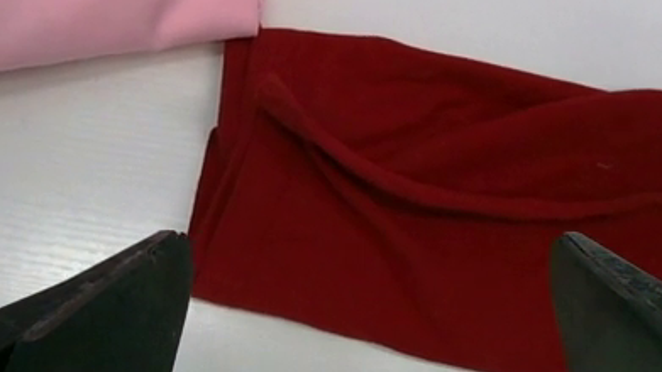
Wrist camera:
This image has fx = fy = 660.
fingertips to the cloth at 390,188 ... 22 cm
